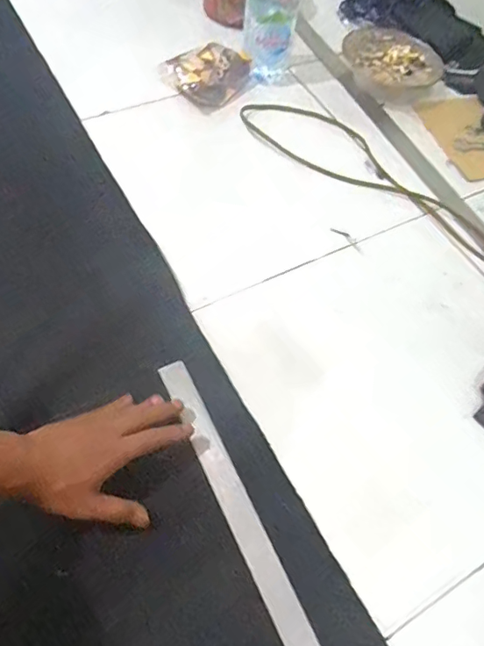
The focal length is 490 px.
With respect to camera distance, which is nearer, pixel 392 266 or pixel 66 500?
pixel 66 500

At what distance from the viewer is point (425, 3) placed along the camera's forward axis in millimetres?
979

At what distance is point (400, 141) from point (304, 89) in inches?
7.75

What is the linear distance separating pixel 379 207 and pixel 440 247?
10.4 cm

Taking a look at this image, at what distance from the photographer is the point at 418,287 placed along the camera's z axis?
67.2 centimetres

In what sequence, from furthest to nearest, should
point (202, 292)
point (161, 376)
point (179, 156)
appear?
point (179, 156) → point (202, 292) → point (161, 376)

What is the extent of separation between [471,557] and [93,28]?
1166mm

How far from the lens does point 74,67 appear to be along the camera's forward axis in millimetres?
1069

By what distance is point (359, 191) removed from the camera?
737mm

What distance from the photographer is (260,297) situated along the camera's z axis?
2.103ft

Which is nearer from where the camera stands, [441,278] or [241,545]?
[241,545]

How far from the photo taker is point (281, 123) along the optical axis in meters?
0.798

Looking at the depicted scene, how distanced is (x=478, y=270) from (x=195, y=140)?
0.463 meters

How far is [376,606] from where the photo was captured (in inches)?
18.56

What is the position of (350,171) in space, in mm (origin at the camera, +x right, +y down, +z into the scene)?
(167, -233, 758)

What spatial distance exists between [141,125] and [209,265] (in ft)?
0.945

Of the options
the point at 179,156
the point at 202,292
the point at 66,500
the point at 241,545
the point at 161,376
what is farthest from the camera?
the point at 179,156

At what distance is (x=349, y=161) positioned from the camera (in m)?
0.766

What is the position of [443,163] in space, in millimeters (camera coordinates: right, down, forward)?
(327, -258, 798)

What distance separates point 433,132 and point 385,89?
110 millimetres

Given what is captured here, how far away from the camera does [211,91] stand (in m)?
0.800

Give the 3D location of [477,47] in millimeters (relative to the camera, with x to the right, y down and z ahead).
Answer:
(464, -542, 970)

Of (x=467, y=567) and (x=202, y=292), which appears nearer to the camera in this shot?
(x=467, y=567)
